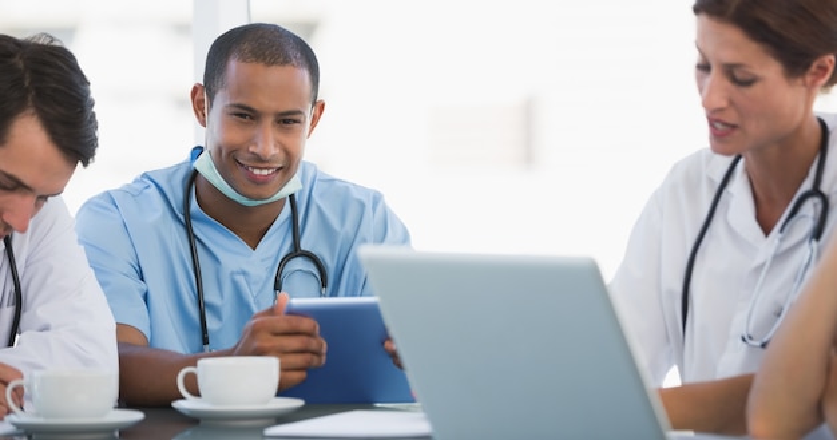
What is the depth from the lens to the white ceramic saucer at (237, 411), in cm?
261.8
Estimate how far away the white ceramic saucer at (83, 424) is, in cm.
253.8
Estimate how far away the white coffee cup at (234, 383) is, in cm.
263.6
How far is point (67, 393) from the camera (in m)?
2.57
